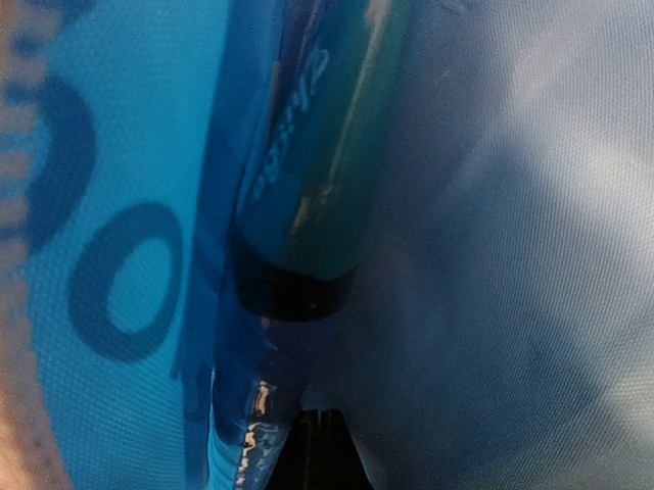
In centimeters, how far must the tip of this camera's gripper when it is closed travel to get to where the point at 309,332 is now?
3.5

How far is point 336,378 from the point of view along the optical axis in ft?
0.27

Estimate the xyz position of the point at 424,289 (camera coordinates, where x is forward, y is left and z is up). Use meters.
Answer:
(0.069, -0.022, -0.009)

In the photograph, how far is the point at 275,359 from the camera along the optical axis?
7.6 centimetres

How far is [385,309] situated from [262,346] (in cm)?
2.9

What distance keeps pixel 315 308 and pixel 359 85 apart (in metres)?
0.05

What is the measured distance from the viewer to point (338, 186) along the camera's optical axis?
0.07 m

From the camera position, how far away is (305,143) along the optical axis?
6.7cm

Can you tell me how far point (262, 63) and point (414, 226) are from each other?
4.7cm

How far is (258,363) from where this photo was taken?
7.6 centimetres

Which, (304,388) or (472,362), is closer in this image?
(472,362)

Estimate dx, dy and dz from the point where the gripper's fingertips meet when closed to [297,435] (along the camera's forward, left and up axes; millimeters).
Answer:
(-17, 5, 6)

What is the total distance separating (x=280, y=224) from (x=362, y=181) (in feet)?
0.06

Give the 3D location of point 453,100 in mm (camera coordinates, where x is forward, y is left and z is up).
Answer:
(60, -26, 28)

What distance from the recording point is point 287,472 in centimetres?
6.2

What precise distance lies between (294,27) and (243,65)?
0.01 metres

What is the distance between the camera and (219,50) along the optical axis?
60mm

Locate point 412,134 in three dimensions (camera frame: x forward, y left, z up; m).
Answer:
(0.066, -0.019, 0.022)

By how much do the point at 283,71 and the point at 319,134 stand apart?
16 millimetres

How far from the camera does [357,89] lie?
6.5cm

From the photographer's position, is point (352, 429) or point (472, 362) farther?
point (352, 429)

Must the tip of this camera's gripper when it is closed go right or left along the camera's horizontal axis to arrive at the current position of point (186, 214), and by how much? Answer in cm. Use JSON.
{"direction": "left", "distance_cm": 2.7}

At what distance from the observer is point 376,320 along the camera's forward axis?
0.08 meters
